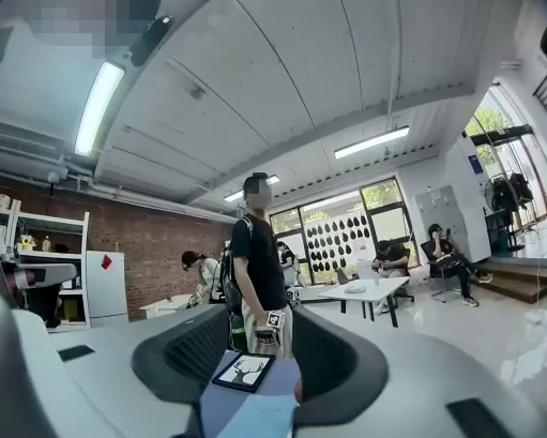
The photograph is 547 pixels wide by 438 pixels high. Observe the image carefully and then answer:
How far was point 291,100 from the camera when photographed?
173.9 cm

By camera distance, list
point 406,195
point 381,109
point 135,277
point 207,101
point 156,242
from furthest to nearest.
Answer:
point 406,195, point 156,242, point 135,277, point 381,109, point 207,101

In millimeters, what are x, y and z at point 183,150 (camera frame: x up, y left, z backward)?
(1065, 1358, -2179)

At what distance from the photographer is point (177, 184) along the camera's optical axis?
3060 mm

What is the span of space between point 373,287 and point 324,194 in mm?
3238

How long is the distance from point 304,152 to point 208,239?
10.290 ft

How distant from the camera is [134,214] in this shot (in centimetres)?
253.4

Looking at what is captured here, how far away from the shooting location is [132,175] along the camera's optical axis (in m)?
2.344

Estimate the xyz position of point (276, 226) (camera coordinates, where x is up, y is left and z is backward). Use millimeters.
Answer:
(-226, -99, -4910)

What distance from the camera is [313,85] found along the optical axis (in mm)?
1567

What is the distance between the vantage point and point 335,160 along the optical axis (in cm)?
326.3

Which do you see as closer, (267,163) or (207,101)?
(207,101)

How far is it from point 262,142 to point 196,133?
0.995 metres

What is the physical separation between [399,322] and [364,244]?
6.425 feet

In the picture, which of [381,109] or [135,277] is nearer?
[381,109]

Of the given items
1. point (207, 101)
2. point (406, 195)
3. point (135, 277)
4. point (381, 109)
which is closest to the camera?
point (207, 101)

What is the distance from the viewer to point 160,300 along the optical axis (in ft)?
8.238

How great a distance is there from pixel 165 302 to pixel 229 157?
263.7 centimetres

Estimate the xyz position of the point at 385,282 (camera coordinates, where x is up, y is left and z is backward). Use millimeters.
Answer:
(-640, -1174, -1443)

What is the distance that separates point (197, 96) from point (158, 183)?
2.163 m

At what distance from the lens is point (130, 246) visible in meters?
2.319

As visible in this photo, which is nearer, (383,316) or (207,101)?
(207,101)

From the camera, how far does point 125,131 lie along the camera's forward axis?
149.3cm
